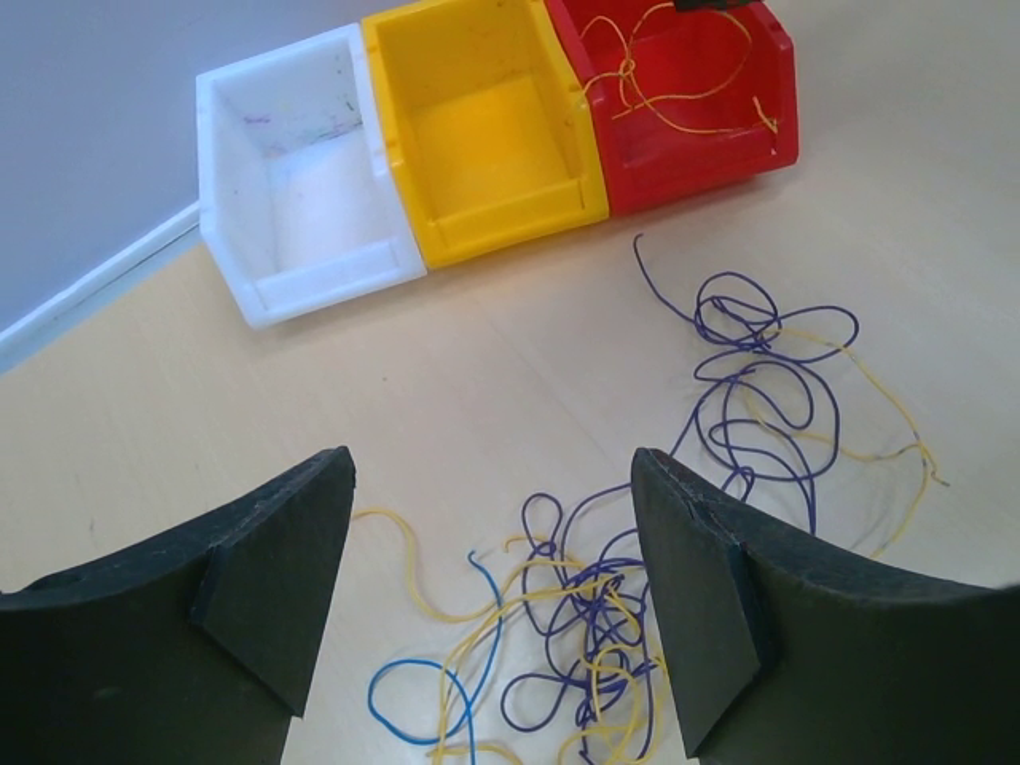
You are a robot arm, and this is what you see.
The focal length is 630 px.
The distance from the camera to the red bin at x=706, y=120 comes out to 43.4 centimeters.
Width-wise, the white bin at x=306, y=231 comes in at 12.3 centimeters.
